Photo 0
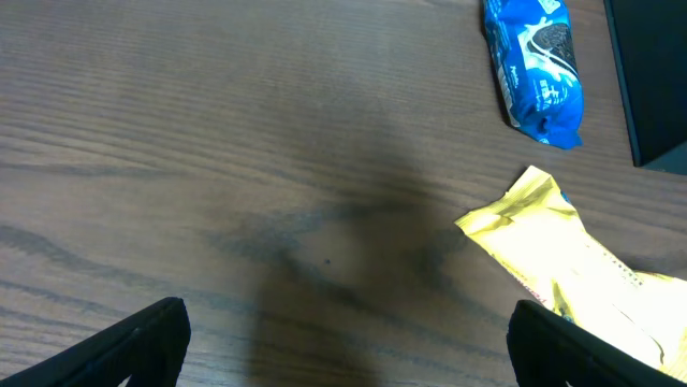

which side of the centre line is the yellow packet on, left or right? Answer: right
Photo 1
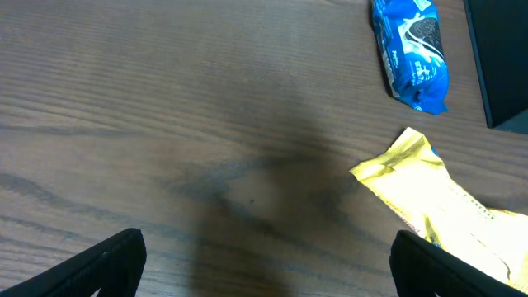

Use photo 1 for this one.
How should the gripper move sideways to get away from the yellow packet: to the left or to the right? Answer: left
